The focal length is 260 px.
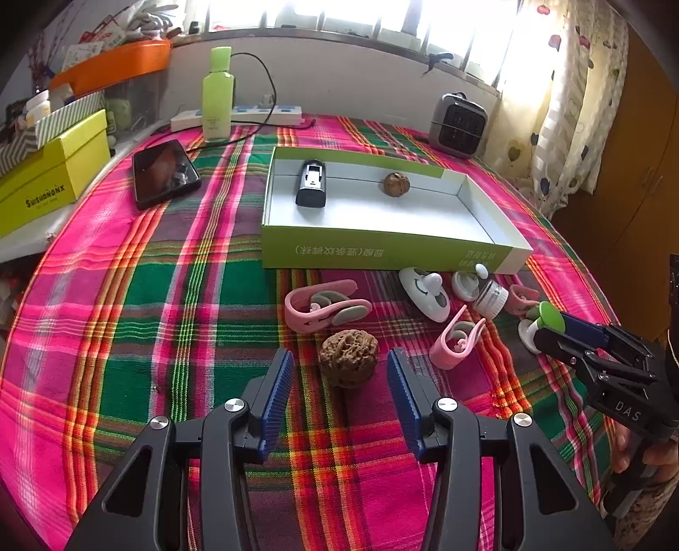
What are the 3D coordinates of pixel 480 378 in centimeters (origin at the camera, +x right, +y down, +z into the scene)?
(9.2, 5.9, 14.6)

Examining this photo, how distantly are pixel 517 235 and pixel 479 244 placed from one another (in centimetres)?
8.1

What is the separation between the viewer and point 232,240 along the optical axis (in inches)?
7.36

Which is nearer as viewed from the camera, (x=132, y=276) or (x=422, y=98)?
(x=132, y=276)

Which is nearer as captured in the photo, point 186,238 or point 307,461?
point 307,461

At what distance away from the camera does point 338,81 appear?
19.87 inches

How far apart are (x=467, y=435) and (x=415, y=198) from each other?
270 mm

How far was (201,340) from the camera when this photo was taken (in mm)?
133

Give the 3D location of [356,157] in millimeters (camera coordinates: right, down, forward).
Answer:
(18, -143, 261)

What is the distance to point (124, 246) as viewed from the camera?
0.165 m

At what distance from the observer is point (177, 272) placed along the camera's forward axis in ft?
0.523

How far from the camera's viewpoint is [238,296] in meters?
0.158

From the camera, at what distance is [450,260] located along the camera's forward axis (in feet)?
0.634

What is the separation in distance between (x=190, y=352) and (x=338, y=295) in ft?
0.305

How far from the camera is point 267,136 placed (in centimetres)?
34.8

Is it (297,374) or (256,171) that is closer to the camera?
(297,374)

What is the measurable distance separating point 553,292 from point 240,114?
1.803 feet
